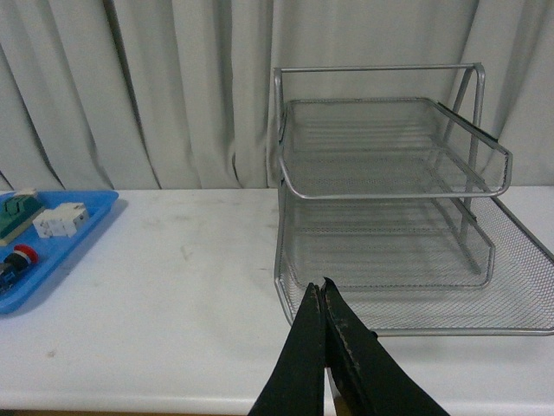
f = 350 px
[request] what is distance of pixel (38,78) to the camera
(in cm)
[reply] approx. 61.2 centimetres
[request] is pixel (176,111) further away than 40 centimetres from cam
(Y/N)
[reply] Y
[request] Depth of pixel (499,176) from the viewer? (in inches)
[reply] approx. 15.2 inches
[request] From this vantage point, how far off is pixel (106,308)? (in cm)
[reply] approx. 47.2 centimetres
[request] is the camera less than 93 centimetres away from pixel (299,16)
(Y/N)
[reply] Y
